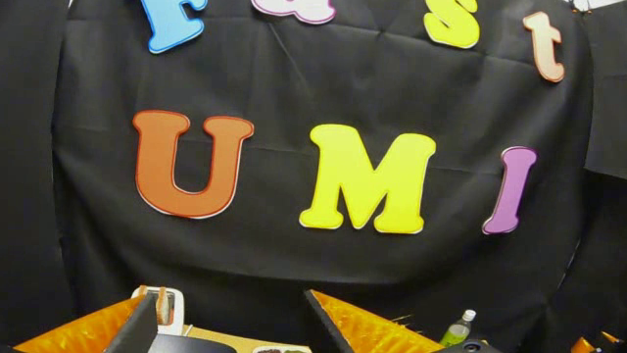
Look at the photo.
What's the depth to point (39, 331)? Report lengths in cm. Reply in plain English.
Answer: The range from the camera to point (39, 331) is 55.4 cm.
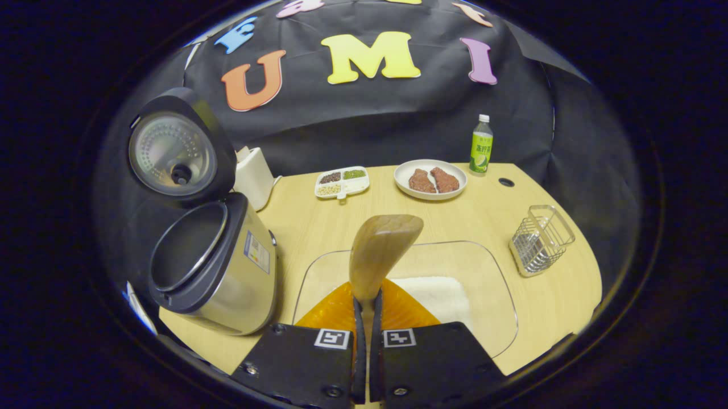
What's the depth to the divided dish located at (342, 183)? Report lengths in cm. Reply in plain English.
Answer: The range from the camera to the divided dish located at (342, 183) is 52.2 cm.
